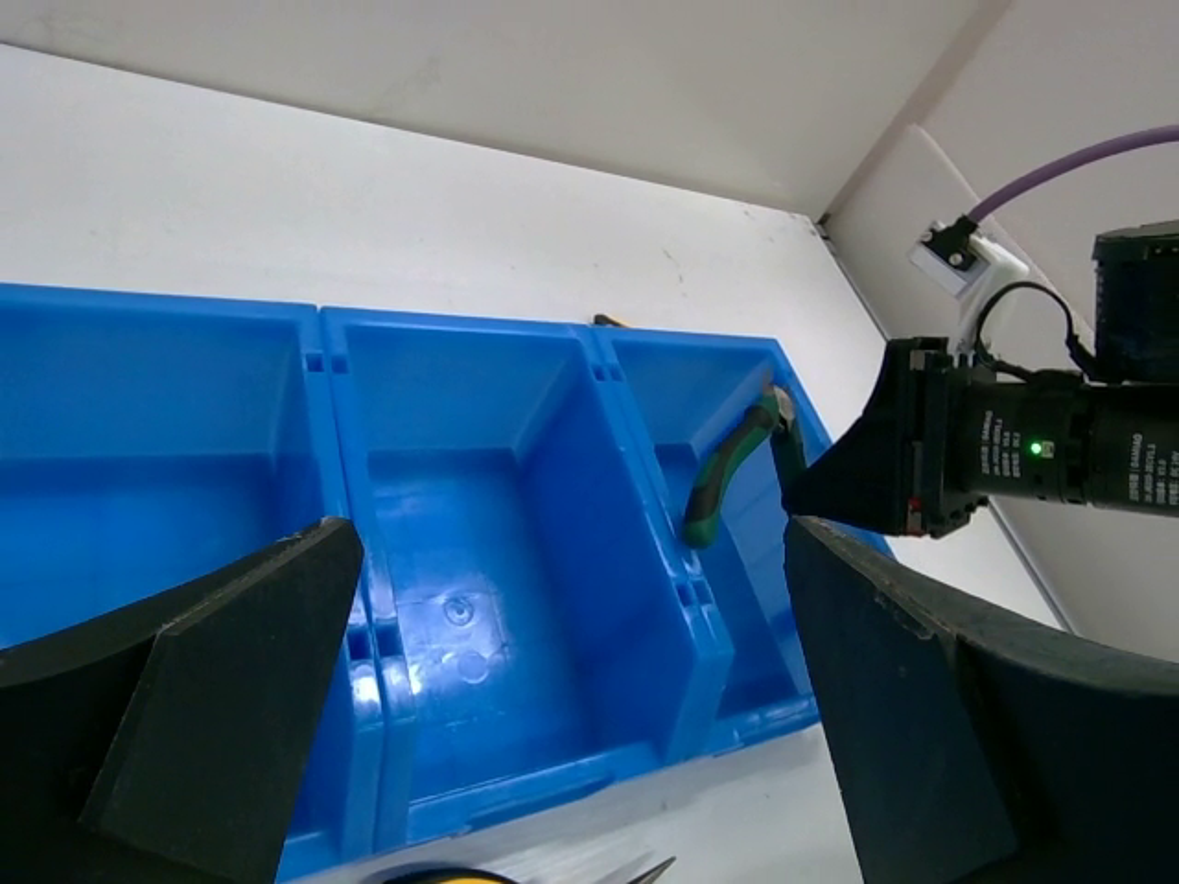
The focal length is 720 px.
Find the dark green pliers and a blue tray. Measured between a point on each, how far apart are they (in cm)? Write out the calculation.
Dark green pliers: at (767, 418), depth ~ 40.2 cm
Blue tray: at (555, 658), depth ~ 41.5 cm
Difference across the image ~ 18.1 cm
Depth difference = 41.5 - 40.2 = 1.3 cm
Straight-line distance = sqrt(difference across the image**2 + depth difference**2) = sqrt(18.1**2 + 1.3**2) = 18.1 cm
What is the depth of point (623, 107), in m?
0.701
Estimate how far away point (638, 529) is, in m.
0.365
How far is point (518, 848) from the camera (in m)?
0.352
